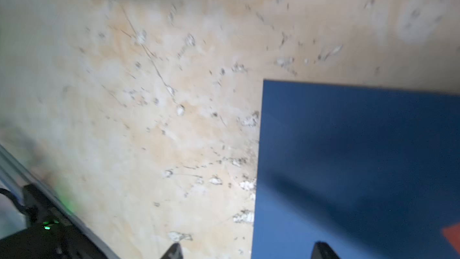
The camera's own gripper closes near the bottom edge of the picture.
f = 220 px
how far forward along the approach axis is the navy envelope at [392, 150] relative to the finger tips roughly 2 cm
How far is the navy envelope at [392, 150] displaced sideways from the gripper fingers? right by 7 cm
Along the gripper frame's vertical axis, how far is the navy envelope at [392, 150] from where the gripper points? up by 4 cm
